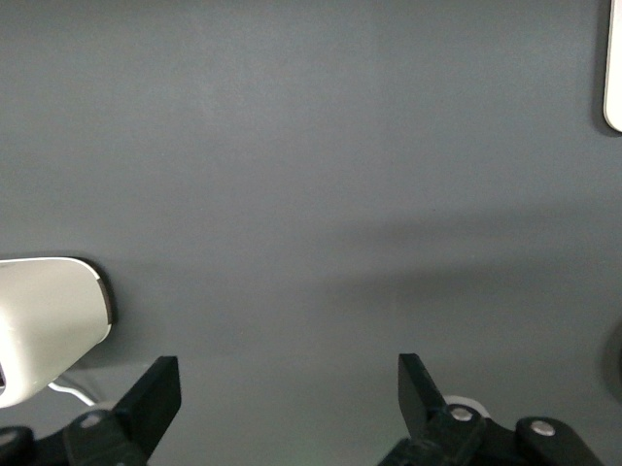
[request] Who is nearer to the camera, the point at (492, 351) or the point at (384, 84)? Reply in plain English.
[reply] It's the point at (384, 84).
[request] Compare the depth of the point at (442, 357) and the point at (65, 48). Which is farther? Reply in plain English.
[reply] Probably the point at (442, 357).
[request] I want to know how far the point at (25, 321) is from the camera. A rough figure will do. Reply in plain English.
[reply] Looks like 0.40 metres.
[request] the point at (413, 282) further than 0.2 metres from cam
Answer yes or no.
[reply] Yes
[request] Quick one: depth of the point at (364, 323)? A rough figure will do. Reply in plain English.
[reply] Roughly 0.54 metres from the viewpoint.
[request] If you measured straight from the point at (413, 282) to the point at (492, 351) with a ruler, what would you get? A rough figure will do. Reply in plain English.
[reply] Best guess: 0.16 metres.
